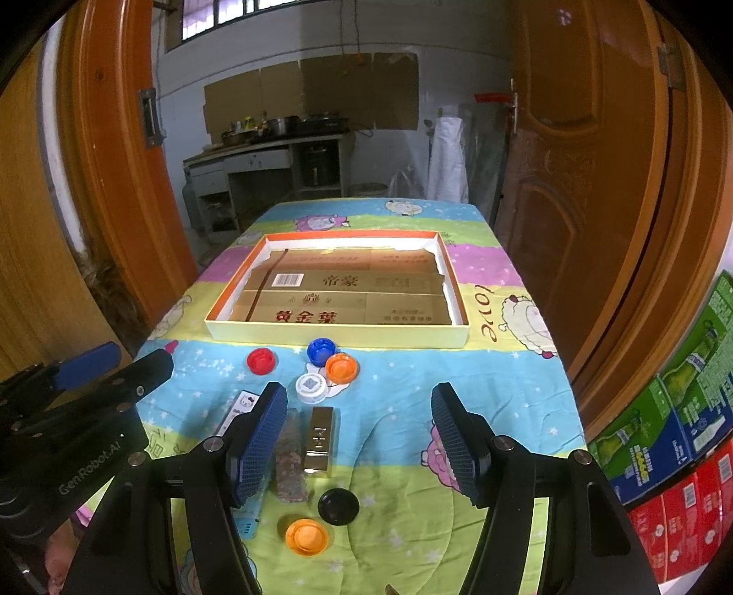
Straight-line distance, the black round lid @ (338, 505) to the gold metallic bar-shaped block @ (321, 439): 56 mm.
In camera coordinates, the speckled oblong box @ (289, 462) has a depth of 190 mm.
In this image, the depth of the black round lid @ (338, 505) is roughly 169 mm.
